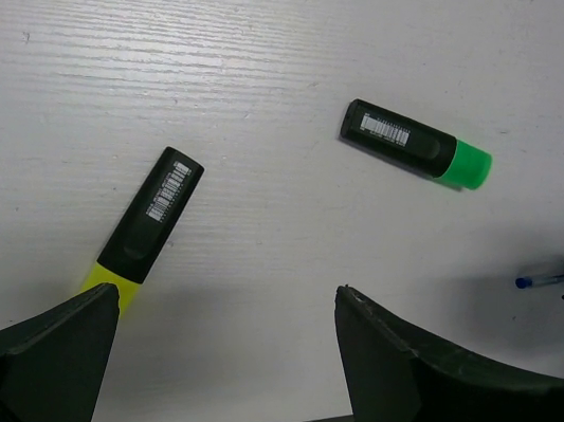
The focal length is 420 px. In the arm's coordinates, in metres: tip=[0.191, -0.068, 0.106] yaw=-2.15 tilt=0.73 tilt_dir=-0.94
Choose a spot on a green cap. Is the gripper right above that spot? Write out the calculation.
Green cap: at (470, 168)
Going straight down, the gripper lands at: (180, 241)
Error right in the image ≈ 0.184 m
Error up in the image ≈ 0.042 m
Image right, in the arm's axes = (cos(yaw), sin(yaw)) = (cos(-2.15), sin(-2.15)) = (-0.547, -0.837)
Image up, in the arm's axes = (-sin(yaw), cos(yaw)) = (0.837, -0.547)
Move = error right × image right + error up × image up = 0.184 × (-0.547, -0.837) + 0.042 × (0.837, -0.547) = (-0.065, -0.177) m
Goal = tip + move = (0.191, -0.068) + (-0.065, -0.177) = (0.126, -0.245) m
Distance to move = √((-0.065)² + (-0.177)²) = 0.189 m
Lined up (within 0.02 m)? 0.189 ≥ 0.02, so no
